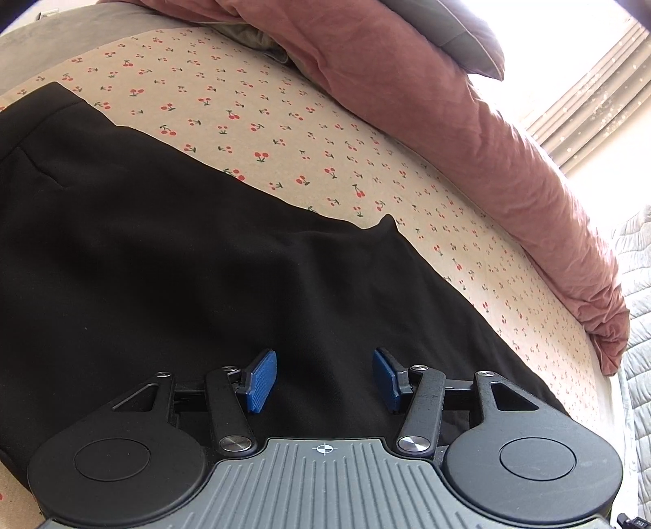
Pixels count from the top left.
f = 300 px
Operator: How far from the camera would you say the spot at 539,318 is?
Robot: The range from the camera to the spot at 539,318 is 0.445 m.
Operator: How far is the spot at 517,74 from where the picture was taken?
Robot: Measured from the camera, the spot at 517,74 is 1.477 m away.
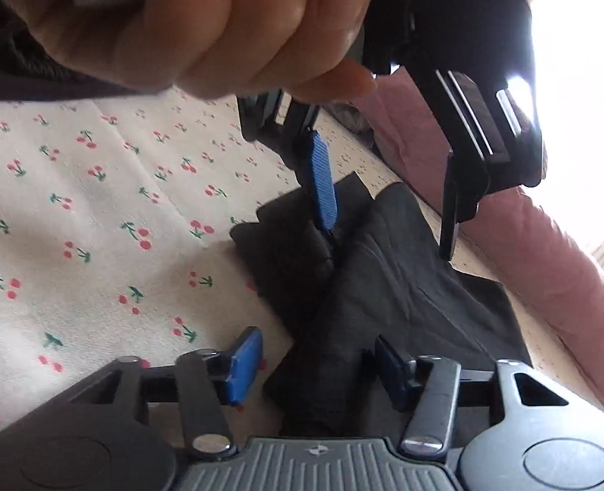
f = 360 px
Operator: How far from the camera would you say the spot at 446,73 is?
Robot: The range from the camera to the spot at 446,73 is 0.113 m.
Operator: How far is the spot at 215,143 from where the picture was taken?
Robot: Measured from the camera, the spot at 215,143 is 0.278 m away.
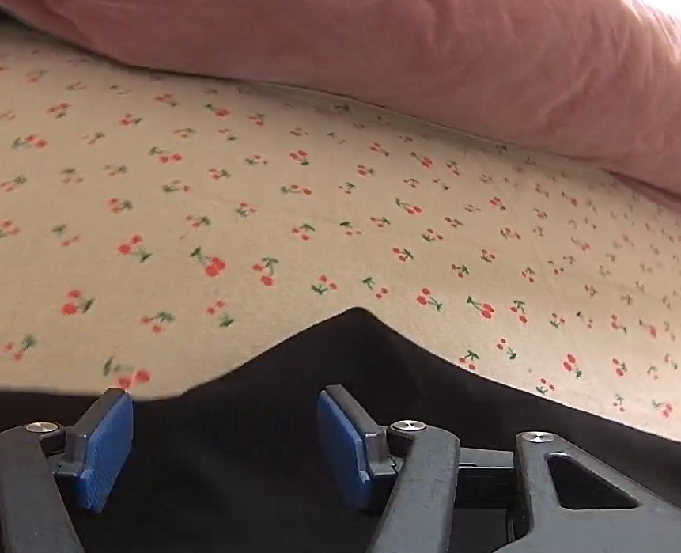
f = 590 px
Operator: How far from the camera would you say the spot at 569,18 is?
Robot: The range from the camera to the spot at 569,18 is 0.437 m.
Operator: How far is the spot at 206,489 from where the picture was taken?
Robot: Measured from the camera, the spot at 206,489 is 0.174 m away.
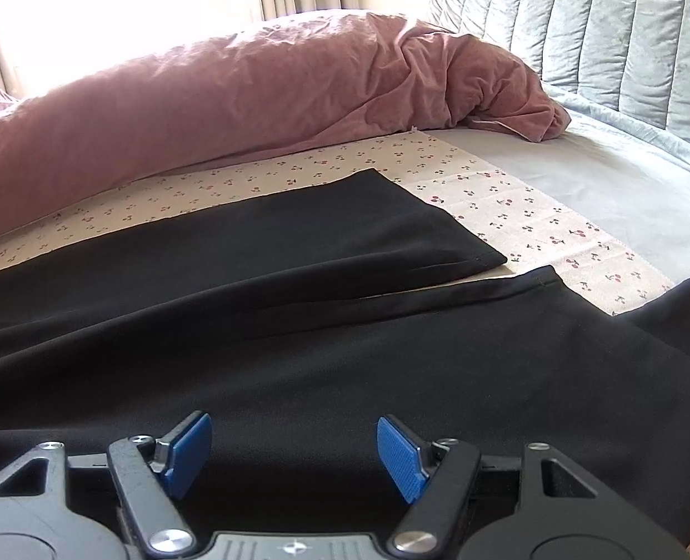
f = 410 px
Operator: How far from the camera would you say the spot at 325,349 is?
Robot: The range from the camera to the spot at 325,349 is 0.228 m.
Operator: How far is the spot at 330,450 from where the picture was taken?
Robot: Measured from the camera, the spot at 330,450 is 0.174 m away.
